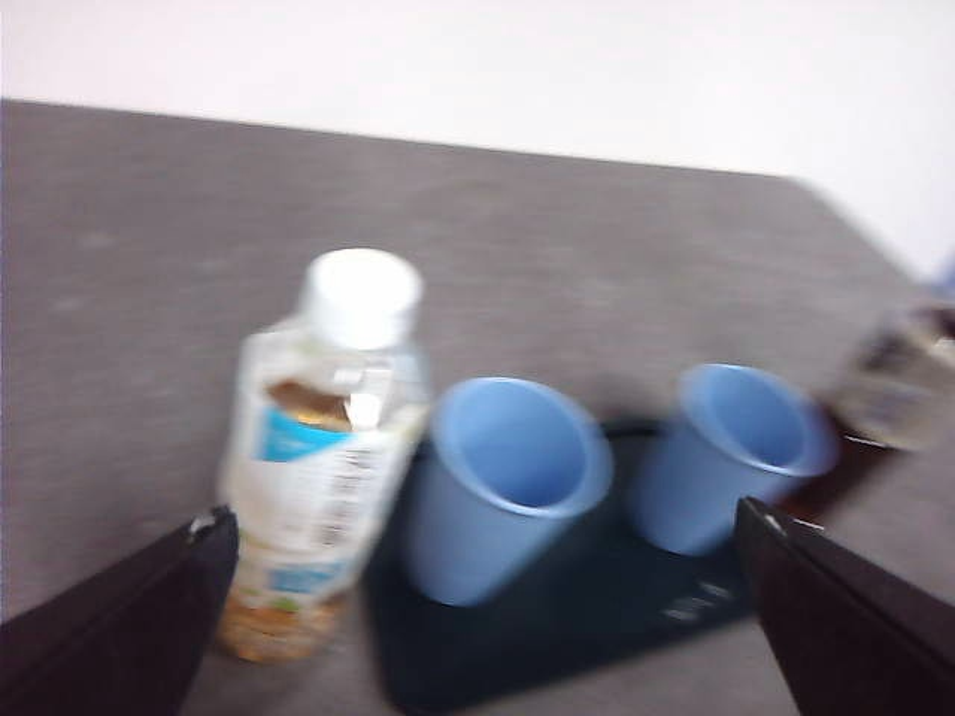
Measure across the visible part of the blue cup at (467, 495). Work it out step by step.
True span ~ 12.3 cm
Edge pixels: (406, 550), (573, 402)
Span in pixels = sqrt((573 - 406)**2 + (550 - 402)**2) = 223 px
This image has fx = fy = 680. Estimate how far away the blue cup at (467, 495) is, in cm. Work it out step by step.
Depth = focal length * true span / span in pixels = 680 * 12.3 / 223 = 37.5 cm
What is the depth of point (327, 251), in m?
0.578
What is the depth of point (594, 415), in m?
0.530
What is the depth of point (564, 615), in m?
0.390
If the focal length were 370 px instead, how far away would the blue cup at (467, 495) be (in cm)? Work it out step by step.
Depth = focal length * true span / span in pixels = 370 * 12.3 / 223 = 20.4 cm
